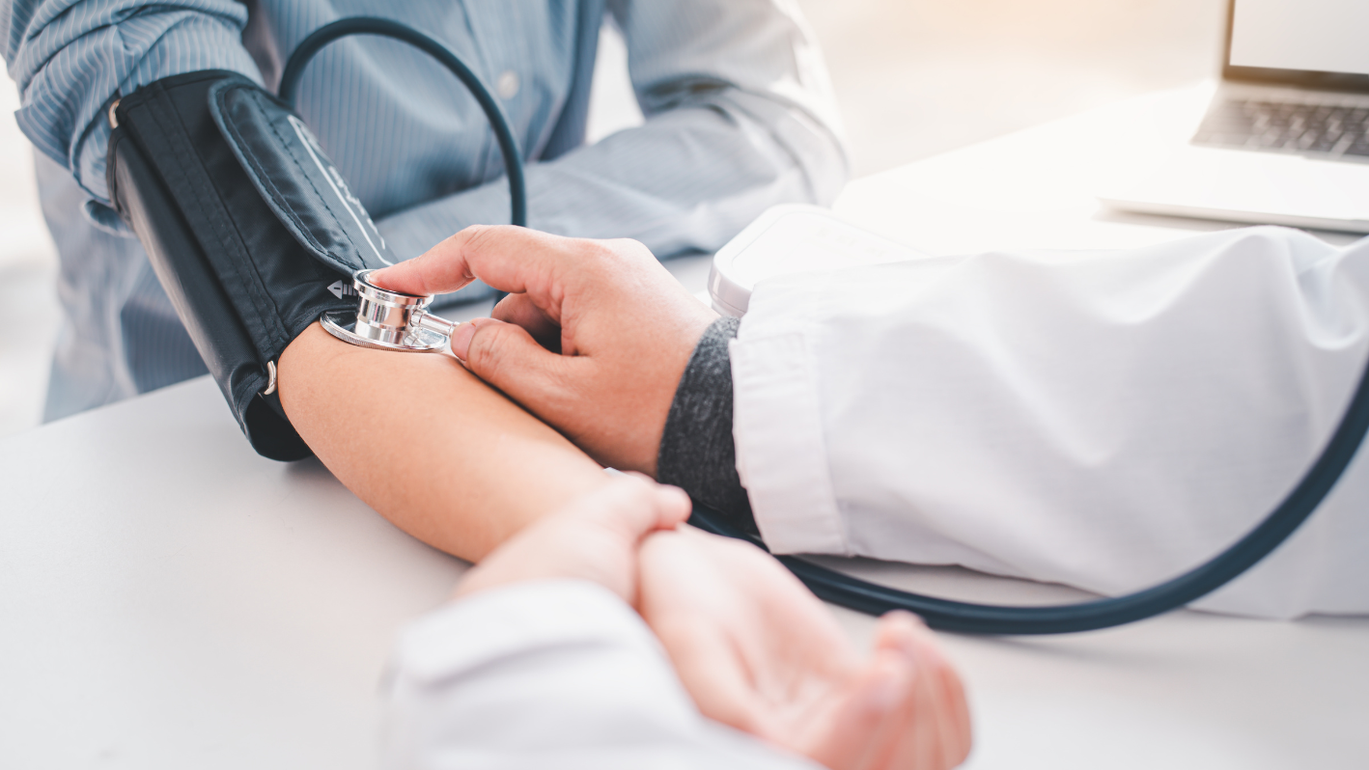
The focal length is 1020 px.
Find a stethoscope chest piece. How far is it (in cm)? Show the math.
Pixel: (389, 320)
Edge pixels: (324, 315), (451, 331)
Size in pixels = √((451 - 324)² + (331 - 315)²) = 128 px
Physical size ≈ 4.7 cm
Distance = focal length · physical size / size in pixels = 1020 · 4.7 / 128 = 37.5 cm
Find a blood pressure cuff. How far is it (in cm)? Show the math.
Pixel: (238, 230)
Edge pixels: (186, 74), (307, 454)
Size in pixels = √((307 - 186)² + (454 - 74)²) = 399 px
Physical size ≈ 15.8 cm
Distance = focal length · physical size / size in pixels = 1020 · 15.8 / 399 = 40.4 cm
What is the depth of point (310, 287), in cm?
39.3
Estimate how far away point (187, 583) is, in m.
0.330
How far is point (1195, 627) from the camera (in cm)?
30.2
